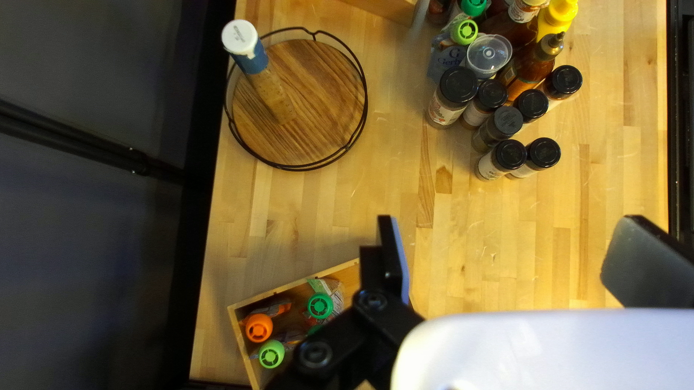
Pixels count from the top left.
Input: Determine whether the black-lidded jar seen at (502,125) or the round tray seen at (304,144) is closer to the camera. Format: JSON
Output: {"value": "black-lidded jar"}
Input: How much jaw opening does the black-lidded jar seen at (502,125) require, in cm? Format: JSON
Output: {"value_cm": 4.0}
